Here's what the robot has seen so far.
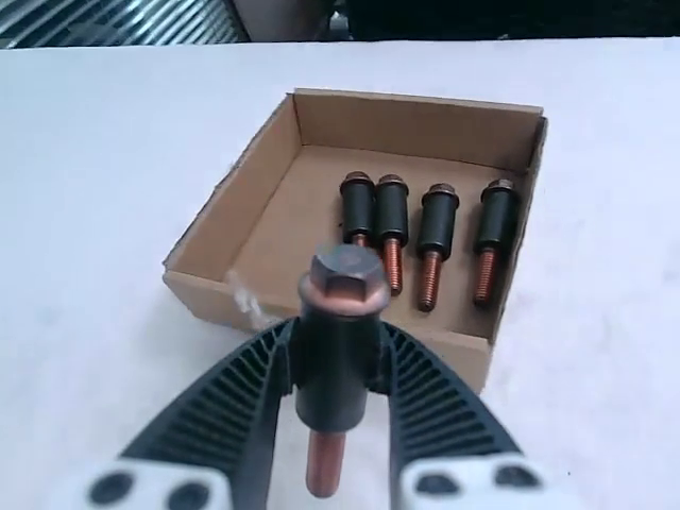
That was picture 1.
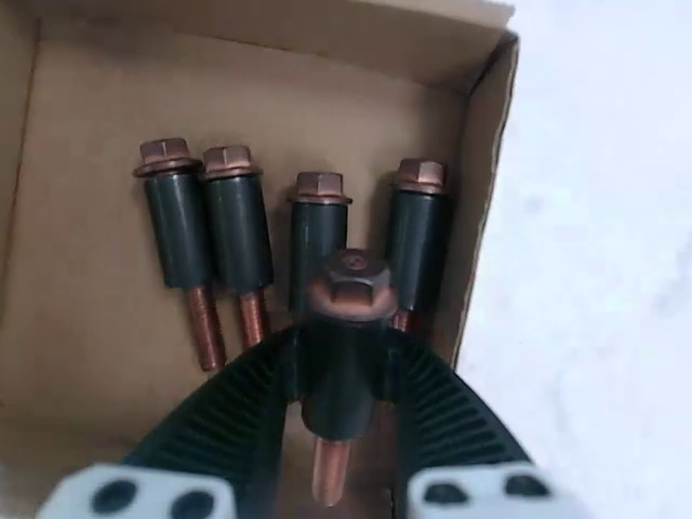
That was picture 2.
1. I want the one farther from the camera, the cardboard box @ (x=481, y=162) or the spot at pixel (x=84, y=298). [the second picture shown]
The spot at pixel (x=84, y=298)
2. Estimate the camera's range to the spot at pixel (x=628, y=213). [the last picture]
16.3 centimetres
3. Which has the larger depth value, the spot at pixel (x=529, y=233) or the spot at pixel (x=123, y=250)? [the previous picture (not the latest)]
The spot at pixel (x=123, y=250)
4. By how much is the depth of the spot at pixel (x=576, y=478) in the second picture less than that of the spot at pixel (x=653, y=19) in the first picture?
39.5 centimetres
